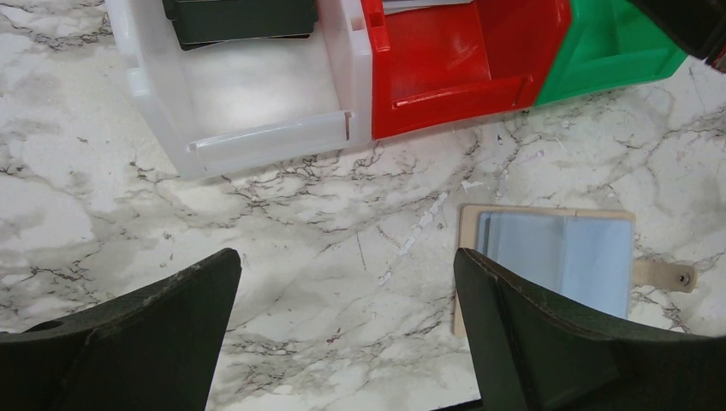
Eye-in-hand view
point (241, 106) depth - 256 mm
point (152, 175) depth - 249 mm
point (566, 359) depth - 70 mm
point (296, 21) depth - 246 mm
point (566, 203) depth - 308 mm
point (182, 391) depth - 100 mm
